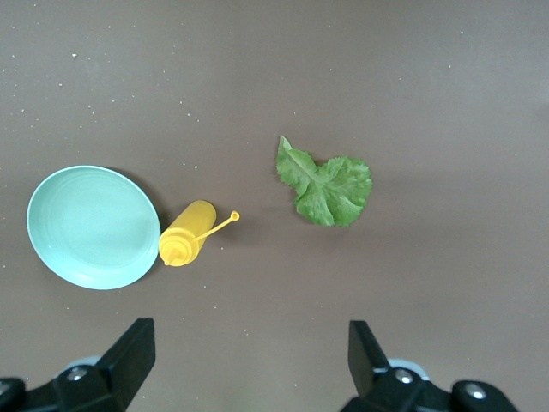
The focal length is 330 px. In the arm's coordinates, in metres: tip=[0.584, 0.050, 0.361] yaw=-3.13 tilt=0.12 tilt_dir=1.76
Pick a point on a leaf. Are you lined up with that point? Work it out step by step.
Leaf: at (334, 189)
Where the gripper would land: (262, 191)
Gap right in the picture ≈ 0.112 m
Gap up in the picture ≈ 0.004 m
Picture right, in the arm's axes = (cos(yaw), sin(yaw)) = (cos(-3.13), sin(-3.13)) = (-1.000, -0.012)
Picture up, in the arm's axes = (-sin(yaw), cos(yaw)) = (0.012, -1.000)
Move = gap right × picture right + gap up × picture up = 0.112 × (-1.000, -0.012) + 0.004 × (0.012, -1.000) = (-0.112, -0.005) m
Target = tip + move = (0.584, 0.050) + (-0.112, -0.005) = (0.472, 0.045) m
Distance to move = √((-0.112)² + (-0.005)²) = 0.112 m
Lined up (within 0.02 m)? 0.112 ≥ 0.02, so no
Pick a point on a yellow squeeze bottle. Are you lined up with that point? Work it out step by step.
Yellow squeeze bottle: at (182, 240)
Where the gripper would land: (262, 191)
Gap right in the picture ≈ -0.089 m
Gap up in the picture ≈ -0.028 m
Picture right, in the arm's axes = (cos(yaw), sin(yaw)) = (cos(-3.13), sin(-3.13)) = (-1.000, -0.012)
Picture up, in the arm's axes = (-sin(yaw), cos(yaw)) = (0.012, -1.000)
Move = gap right × picture right + gap up × picture up = -0.089 × (-1.000, -0.012) + (-0.028) × (0.012, -1.000) = (0.089, 0.029) m
Target = tip + move = (0.584, 0.050) + (0.089, 0.029) = (0.673, 0.079) m
Distance to move = √(0.089² + 0.029²) = 0.094 m
Lined up (within 0.02 m)? 0.094 ≥ 0.02, so no
